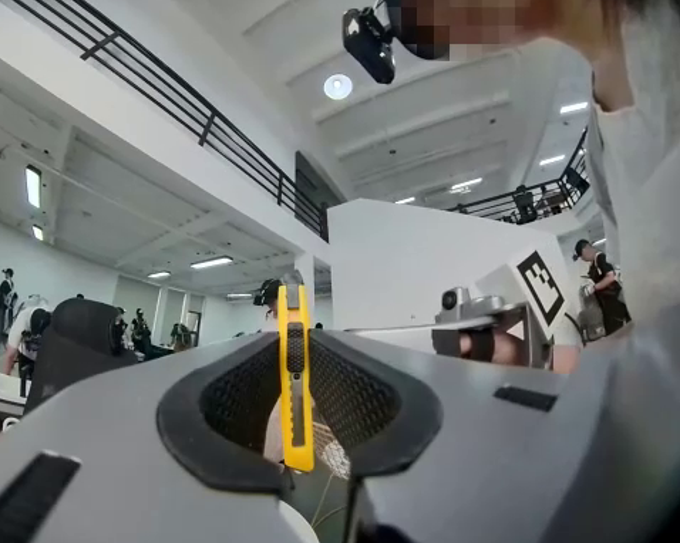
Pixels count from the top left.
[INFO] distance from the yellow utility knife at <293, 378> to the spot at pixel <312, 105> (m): 5.4
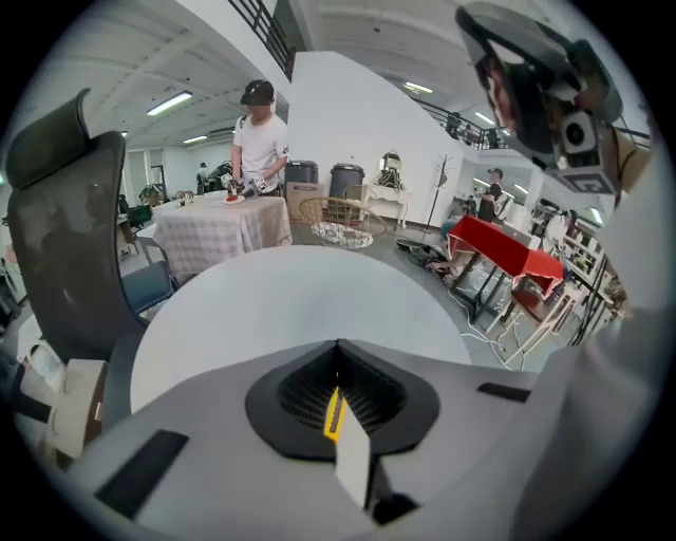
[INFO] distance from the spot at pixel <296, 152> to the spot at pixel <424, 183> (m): 2.7
